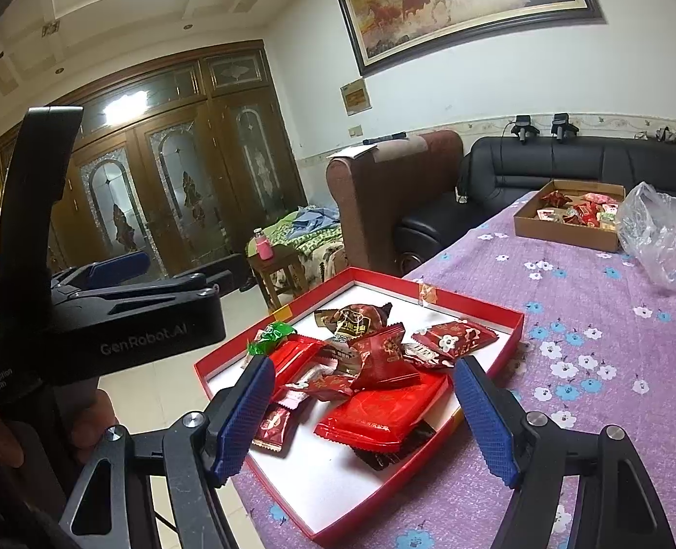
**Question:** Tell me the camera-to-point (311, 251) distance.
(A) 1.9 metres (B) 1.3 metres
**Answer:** (A) 1.9 metres

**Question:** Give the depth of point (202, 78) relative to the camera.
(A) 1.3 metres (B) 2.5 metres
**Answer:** (B) 2.5 metres

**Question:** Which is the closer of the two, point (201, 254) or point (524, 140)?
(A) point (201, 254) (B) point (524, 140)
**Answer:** (B) point (524, 140)

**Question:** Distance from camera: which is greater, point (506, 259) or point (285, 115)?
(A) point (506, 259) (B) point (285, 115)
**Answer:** (B) point (285, 115)

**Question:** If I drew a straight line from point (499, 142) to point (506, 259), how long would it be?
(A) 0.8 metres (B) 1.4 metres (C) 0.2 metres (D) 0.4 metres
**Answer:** (B) 1.4 metres

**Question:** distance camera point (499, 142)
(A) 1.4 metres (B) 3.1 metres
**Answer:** (A) 1.4 metres

